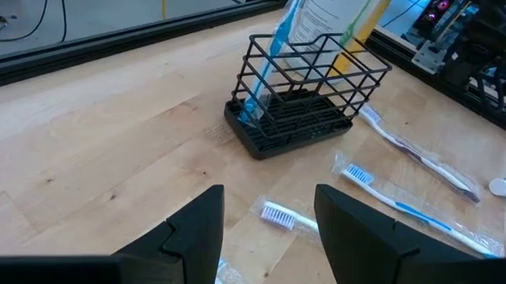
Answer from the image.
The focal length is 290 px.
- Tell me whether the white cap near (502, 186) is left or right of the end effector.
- That's right.
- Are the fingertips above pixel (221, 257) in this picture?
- Yes.
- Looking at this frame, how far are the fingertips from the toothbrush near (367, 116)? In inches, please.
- My estimate: 13.7 inches.
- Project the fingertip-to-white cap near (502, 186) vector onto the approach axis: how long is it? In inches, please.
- 9.4 inches or so.
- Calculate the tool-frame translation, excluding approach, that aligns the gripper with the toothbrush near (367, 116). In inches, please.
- Move the gripper 6.6 inches right and 1.9 inches down.
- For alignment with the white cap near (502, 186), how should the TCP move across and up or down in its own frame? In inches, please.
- Aligning the claw with the white cap near (502, 186) in the tool frame takes 13.0 inches right and 5.0 inches down.
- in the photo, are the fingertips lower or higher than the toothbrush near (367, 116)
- The fingertips are lower in the photo.
